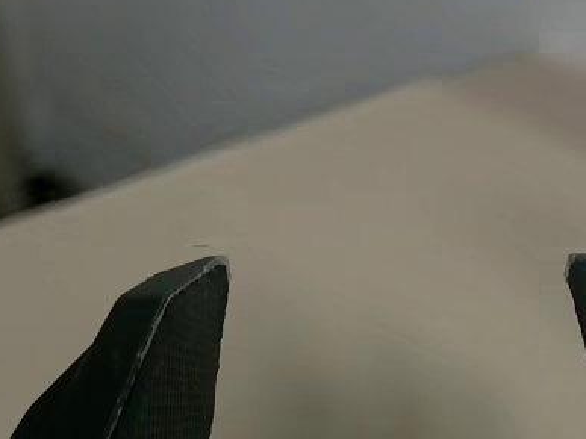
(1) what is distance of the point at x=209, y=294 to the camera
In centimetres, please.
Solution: About 9.6 cm
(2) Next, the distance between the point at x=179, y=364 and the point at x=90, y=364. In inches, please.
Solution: About 0.5 in
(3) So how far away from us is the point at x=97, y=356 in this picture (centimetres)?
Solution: About 7.0 cm
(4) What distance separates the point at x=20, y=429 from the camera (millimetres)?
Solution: About 65 mm
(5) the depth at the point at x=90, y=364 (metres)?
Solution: About 0.069 m
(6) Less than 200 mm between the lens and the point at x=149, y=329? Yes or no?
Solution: Yes
